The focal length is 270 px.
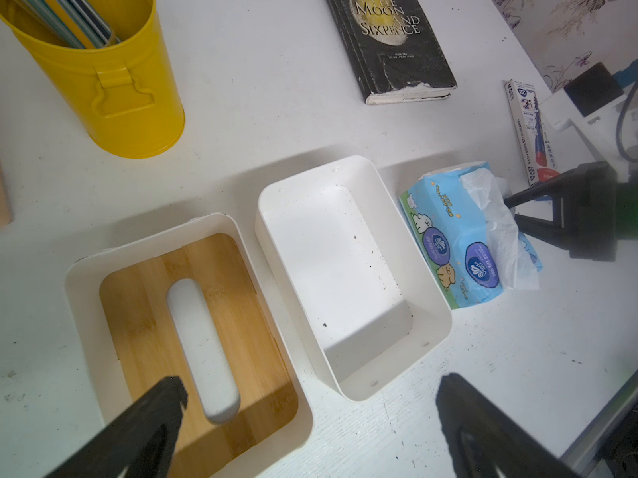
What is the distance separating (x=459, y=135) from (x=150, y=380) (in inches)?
18.38

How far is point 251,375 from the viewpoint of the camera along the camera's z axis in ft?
0.764

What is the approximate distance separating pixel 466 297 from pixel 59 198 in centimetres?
39.7

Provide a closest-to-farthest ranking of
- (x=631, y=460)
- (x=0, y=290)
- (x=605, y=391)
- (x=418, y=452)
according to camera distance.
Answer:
1. (x=0, y=290)
2. (x=418, y=452)
3. (x=631, y=460)
4. (x=605, y=391)

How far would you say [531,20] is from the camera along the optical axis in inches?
22.70

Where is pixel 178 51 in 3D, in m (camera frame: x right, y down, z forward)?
(-0.164, -0.206, 0.307)

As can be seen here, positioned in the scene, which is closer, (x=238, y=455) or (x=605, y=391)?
(x=238, y=455)

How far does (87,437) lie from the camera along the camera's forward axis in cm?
19.7

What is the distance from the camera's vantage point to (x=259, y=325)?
0.245 meters

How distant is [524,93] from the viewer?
453 millimetres

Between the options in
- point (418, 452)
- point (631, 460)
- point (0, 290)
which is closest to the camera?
point (0, 290)

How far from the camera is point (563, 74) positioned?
0.562 m

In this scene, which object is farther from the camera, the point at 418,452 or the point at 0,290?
the point at 418,452

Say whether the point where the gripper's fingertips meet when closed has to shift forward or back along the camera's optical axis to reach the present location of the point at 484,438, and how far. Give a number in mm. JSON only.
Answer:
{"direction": "back", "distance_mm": 24}

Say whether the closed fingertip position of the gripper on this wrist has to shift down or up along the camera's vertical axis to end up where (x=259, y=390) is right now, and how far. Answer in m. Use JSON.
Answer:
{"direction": "down", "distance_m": 0.073}

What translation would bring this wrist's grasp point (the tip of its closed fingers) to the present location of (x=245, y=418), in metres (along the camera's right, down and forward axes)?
(-0.059, 0.091, 0.128)

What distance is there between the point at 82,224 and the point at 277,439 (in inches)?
9.45

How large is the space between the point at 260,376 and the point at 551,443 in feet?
1.102

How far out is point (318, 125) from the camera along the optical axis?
33.4cm

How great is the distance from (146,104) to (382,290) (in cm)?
27.2

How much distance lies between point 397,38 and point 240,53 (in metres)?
0.231

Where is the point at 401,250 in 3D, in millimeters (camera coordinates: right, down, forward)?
(84, 11, 275)

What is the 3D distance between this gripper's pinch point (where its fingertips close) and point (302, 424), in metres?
0.141

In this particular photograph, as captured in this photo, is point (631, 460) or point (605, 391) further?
point (605, 391)

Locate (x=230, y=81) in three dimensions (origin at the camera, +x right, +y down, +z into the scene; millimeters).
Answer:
(-106, -176, 316)

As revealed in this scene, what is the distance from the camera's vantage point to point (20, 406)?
0.628 ft

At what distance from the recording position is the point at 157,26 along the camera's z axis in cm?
18.6
